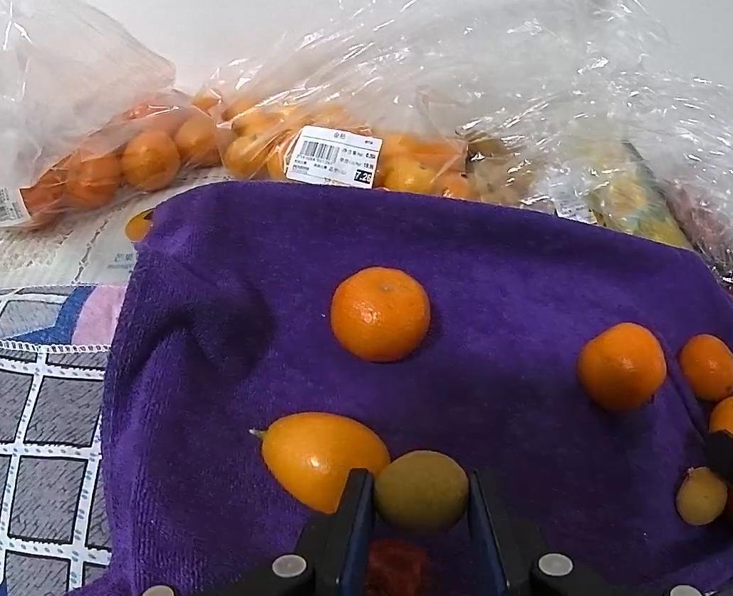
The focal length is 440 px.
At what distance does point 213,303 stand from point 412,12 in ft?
0.697

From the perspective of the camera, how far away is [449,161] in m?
0.268

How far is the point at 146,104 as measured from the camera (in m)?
0.258

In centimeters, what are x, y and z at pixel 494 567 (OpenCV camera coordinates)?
(2.3, 5.0, 6.9)

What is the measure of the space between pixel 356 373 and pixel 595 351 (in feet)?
0.353

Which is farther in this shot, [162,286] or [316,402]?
[316,402]

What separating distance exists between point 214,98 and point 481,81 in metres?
0.184

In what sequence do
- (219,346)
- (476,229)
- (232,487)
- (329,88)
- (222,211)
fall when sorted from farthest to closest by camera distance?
(329,88) → (476,229) → (222,211) → (219,346) → (232,487)

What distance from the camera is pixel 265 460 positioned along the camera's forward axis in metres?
0.133

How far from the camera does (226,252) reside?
187 millimetres

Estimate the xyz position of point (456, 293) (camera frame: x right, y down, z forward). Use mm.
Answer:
(46, -3, 224)

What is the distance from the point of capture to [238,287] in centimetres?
17.5

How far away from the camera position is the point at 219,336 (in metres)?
0.156

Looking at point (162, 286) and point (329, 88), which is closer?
point (162, 286)

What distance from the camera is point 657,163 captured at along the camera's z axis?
26.6 centimetres

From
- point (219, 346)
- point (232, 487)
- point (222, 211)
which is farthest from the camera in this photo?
point (222, 211)

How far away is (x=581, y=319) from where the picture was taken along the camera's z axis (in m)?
0.231

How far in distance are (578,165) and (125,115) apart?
0.305 meters

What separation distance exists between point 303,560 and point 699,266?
316 mm

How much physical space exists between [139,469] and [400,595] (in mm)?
84

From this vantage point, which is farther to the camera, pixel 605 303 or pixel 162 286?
pixel 605 303

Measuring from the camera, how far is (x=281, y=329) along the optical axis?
189mm

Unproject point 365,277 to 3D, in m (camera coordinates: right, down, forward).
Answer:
(-0.001, -0.008, 0.177)
